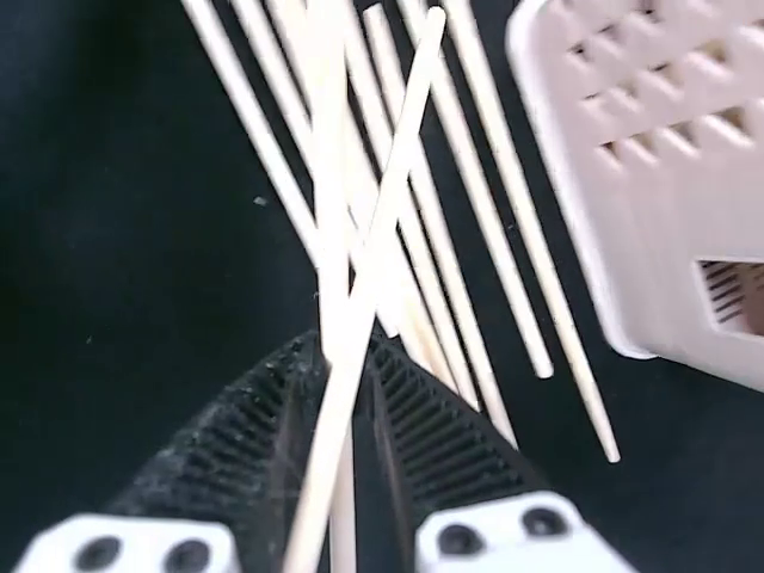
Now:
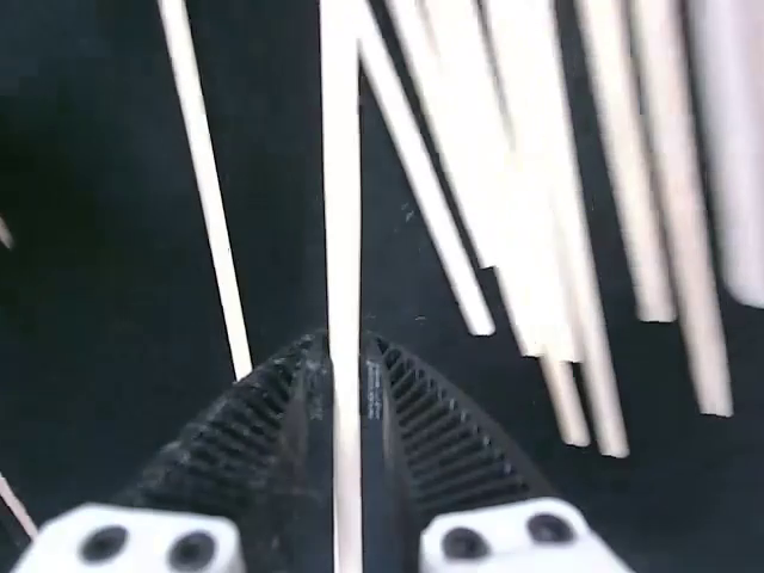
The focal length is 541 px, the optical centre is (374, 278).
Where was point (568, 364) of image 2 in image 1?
hidden
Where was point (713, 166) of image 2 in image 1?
[574, 251]
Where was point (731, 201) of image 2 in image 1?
[592, 278]
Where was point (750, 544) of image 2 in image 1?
out of view
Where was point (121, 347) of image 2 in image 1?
[47, 434]
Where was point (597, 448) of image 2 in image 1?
hidden
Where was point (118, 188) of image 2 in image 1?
[57, 279]
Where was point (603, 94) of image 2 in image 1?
[479, 196]
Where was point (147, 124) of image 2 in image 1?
[88, 223]
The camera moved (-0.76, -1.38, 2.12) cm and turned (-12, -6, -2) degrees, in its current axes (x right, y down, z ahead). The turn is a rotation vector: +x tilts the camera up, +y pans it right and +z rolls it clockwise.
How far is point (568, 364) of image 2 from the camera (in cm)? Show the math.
Match in image 1: hidden, so can't triangulate
Depth by eye ≈ 18.4 cm
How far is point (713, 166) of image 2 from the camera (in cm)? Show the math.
Match in image 1: (574, 251)
Lens distortion: small
With the camera's turn undone = (574, 251) rotated by (12, 6, 2) degrees = (652, 139)
Disparity in x = 652 - 713 = -61 px
Pixels from centre = 652 - 374 = 278 px
Depth = (focal length × move right - pixels from centre × move ahead) / disparity = (541 × (-0.76) - 278 × 2.12) / (-61) = (-411.16 - 589.36) / (-61) = -1000.52 / (-61) = 16.4 cm
